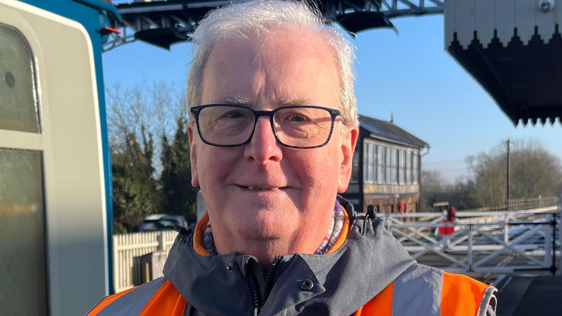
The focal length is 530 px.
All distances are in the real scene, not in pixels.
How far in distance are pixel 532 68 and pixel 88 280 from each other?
20.7 feet

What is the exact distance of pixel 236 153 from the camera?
1.39 m

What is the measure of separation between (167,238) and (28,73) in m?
11.4

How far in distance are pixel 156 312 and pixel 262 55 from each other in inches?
32.3

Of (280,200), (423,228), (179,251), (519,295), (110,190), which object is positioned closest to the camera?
(280,200)

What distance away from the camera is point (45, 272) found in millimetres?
2729

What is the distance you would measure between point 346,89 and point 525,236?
11.3 meters

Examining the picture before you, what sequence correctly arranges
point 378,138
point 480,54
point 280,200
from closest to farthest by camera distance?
point 280,200, point 480,54, point 378,138

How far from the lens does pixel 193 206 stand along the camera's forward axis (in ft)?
95.6

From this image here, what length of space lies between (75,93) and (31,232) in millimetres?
800

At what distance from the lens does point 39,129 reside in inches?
106

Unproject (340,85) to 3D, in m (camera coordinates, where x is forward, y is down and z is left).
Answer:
(1.55, -0.21, -0.18)

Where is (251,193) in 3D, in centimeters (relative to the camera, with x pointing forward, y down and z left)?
(139, 9, 8)

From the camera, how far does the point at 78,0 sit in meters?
3.08

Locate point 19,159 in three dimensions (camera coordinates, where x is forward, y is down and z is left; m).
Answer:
(2.58, 0.01, 1.28)

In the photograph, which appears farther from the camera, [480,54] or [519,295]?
[519,295]

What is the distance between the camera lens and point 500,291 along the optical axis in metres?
9.05

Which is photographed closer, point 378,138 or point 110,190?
point 110,190

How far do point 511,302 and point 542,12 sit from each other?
4775 mm

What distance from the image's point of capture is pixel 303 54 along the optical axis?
1450 millimetres

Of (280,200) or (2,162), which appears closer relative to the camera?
(280,200)

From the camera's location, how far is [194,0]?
13.1 m

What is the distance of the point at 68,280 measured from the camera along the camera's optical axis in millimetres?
2816
